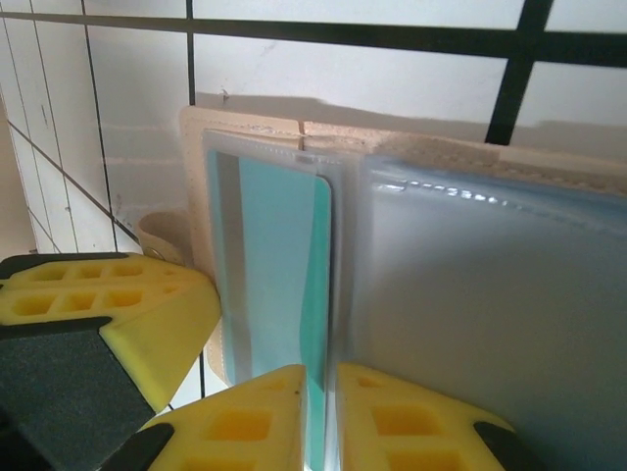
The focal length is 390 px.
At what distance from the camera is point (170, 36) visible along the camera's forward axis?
0.127 metres

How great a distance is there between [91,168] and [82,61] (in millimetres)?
60

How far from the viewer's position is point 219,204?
0.118m

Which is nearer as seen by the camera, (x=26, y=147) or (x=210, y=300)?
(x=210, y=300)

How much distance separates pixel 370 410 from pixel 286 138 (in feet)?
0.205

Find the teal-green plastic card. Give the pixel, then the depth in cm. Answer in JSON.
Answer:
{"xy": [273, 285], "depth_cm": 10.6}

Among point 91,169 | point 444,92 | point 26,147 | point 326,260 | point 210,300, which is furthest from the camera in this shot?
point 26,147

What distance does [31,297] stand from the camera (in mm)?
114

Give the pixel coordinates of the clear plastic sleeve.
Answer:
(490, 314)

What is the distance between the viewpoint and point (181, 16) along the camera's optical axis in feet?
0.391

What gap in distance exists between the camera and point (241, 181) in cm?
10.6

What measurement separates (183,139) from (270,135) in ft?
0.170

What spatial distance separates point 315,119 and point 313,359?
0.059 meters

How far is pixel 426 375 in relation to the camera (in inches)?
2.97

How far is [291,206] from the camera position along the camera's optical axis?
0.304ft

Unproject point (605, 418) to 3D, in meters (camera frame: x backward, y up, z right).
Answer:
(-0.054, -0.025, 0.042)

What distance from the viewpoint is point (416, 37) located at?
0.067 metres

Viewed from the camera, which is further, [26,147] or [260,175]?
[26,147]

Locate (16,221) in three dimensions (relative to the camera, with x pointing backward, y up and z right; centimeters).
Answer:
(-51.7, 2.5, -40.1)
